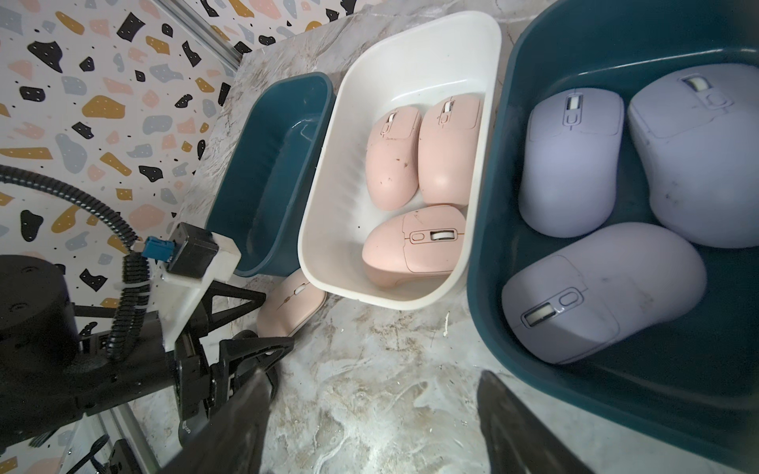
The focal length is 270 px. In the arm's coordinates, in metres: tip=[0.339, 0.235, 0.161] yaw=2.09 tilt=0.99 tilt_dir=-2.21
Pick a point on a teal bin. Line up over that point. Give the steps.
Teal bin: pixel (670, 382)
Going straight down, the gripper lands at: (470, 372)
Error right in the image ≈ 0.111 m
Error up in the image ≈ -0.001 m
Image right, in the arm's axes = (cos(yaw), sin(yaw)) = (cos(2.09), sin(2.09)) = (-0.496, 0.868)
Image up, in the arm's axes = (-sin(yaw), cos(yaw)) = (-0.868, -0.496)
Move = error right · image right + error up · image up = 0.111 · (-0.496, 0.868) + (-0.001) · (-0.868, -0.496) = (-0.054, 0.097) m
Goal = tip + move = (0.339, 0.235) + (-0.054, 0.097) = (0.285, 0.332) m
Distance to move = √((-0.054)² + 0.097²) = 0.111 m
Lined up before moving (within 0.02 m)? 0.111 ≥ 0.02, so no
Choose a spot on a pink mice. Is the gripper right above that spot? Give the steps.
Pink mice: pixel (412, 249)
Going straight down, the gripper lands at: (470, 372)
Error right in the image ≈ -0.026 m
Error up in the image ≈ 0.087 m
Image right, in the arm's axes = (cos(yaw), sin(yaw)) = (cos(2.09), sin(2.09)) = (-0.496, 0.868)
Image up, in the arm's axes = (-sin(yaw), cos(yaw)) = (-0.868, -0.496)
Move = error right · image right + error up · image up = -0.026 · (-0.496, 0.868) + 0.087 · (-0.868, -0.496) = (-0.063, -0.066) m
Goal = tip + move = (0.339, 0.235) + (-0.063, -0.066) = (0.276, 0.169) m
Distance to move = √((-0.063)² + (-0.066)²) = 0.091 m
Lined up (within 0.02 m)? 0.091 ≥ 0.02, so no
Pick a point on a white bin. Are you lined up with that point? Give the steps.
White bin: pixel (438, 61)
Going straight down, the gripper lands at: (470, 372)
Error right in the image ≈ 0.015 m, after correcting for the viewing angle (in raw pixels, the point is left of the landing spot)
Error up in the image ≈ 0.269 m
Image right, in the arm's axes = (cos(yaw), sin(yaw)) = (cos(2.09), sin(2.09)) = (-0.496, 0.868)
Image up, in the arm's axes = (-sin(yaw), cos(yaw)) = (-0.868, -0.496)
Move = error right · image right + error up · image up = 0.015 · (-0.496, 0.868) + 0.269 · (-0.868, -0.496) = (-0.241, -0.120) m
Goal = tip + move = (0.339, 0.235) + (-0.241, -0.120) = (0.098, 0.115) m
Distance to move = √((-0.241)² + (-0.120)²) = 0.269 m
Lined up (within 0.02 m)? 0.269 ≥ 0.02, so no
